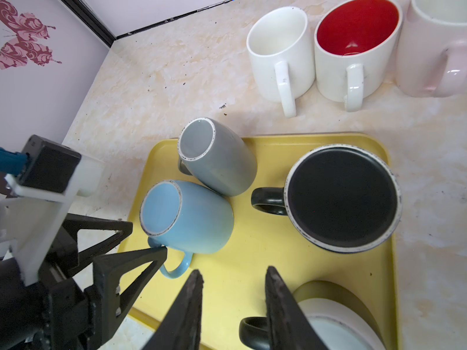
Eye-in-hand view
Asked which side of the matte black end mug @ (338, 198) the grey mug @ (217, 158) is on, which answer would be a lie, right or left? right
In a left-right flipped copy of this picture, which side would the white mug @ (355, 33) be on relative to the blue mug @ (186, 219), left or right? left
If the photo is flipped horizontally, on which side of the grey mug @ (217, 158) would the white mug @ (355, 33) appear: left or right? left
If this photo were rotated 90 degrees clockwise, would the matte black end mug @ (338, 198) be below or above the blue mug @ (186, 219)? below
